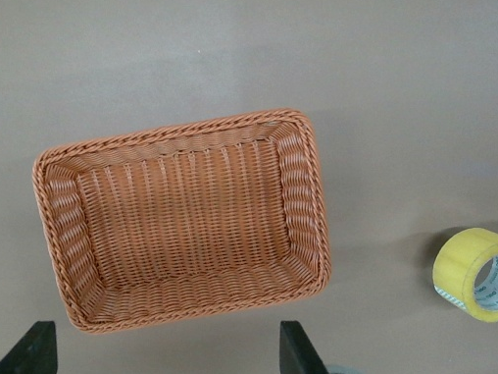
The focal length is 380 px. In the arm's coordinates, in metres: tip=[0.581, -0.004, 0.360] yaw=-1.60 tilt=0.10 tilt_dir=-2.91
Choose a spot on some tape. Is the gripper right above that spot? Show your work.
Tape: at (472, 273)
Going straight down, the gripper lands at: (178, 188)
Error right in the image: about 0.348 m
Error up in the image: about -0.100 m
Image right, in the arm's axes = (cos(yaw), sin(yaw)) = (cos(-1.60), sin(-1.60)) = (-0.029, -1.000)
Image up, in the arm's axes = (-sin(yaw), cos(yaw)) = (1.000, -0.029)
Move = error right * image right + error up * image up = 0.348 * (-0.029, -1.000) + (-0.100) * (1.000, -0.029) = (-0.110, -0.345) m
Target = tip + move = (0.581, -0.004) + (-0.110, -0.345) = (0.471, -0.349) m
Distance to move = sqrt((-0.110)^2 + (-0.345)^2) = 0.362 m
Lined up (within 0.02 m)? 0.362 >= 0.02, so no
